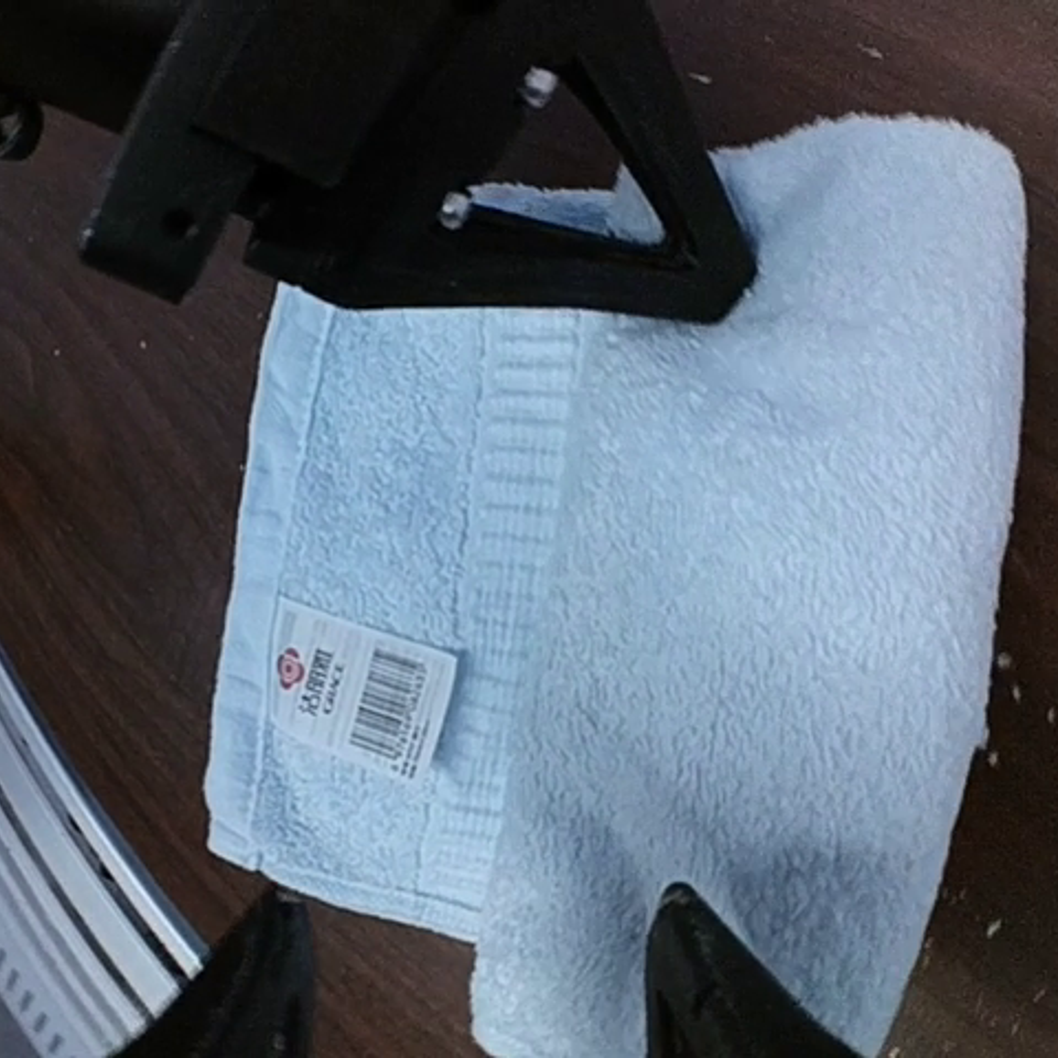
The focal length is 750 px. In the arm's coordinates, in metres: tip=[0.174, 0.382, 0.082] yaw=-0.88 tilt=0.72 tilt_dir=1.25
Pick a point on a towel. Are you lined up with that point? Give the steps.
Towel: pixel (697, 556)
Spot straight below the gripper: (564, 858)
Offset right in the picture ≈ 0.026 m
Offset up in the picture ≈ 0.053 m
Picture right, in the arm's axes = (cos(yaw), sin(yaw)) = (cos(-0.88), sin(-0.88)) = (0.637, -0.771)
Picture up, in the arm's axes = (-sin(yaw), cos(yaw)) = (0.771, 0.637)
Move = offset right × picture right + offset up × picture up = 0.026 × (0.637, -0.771) + 0.053 × (0.771, 0.637) = (0.057, 0.014) m
New position = tip + move = (0.174, 0.382) + (0.057, 0.014) = (0.231, 0.396) m
Length of the move = √(0.057² + 0.014²) = 0.059 m
Lined up (within 0.02 m)? 0.059 ≥ 0.02, so no
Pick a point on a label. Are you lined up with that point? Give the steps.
Label: pixel (358, 693)
Spot straight below the gripper: (564, 858)
Offset right in the picture ≈ -0.050 m
Offset up in the picture ≈ 0.030 m
Picture right, in the arm's axes = (cos(yaw), sin(yaw)) = (cos(-0.88), sin(-0.88)) = (0.637, -0.771)
Picture up, in the arm's axes = (-sin(yaw), cos(yaw)) = (0.771, 0.637)
Move = offset right × picture right + offset up × picture up = -0.050 × (0.637, -0.771) + 0.030 × (0.771, 0.637) = (-0.009, 0.058) m
New position = tip + move = (0.174, 0.382) + (-0.009, 0.058) = (0.165, 0.440) m
Length of the move = √((-0.009)² + 0.058²) = 0.059 m
Lined up (within 0.02 m)? 0.059 ≥ 0.02, so no
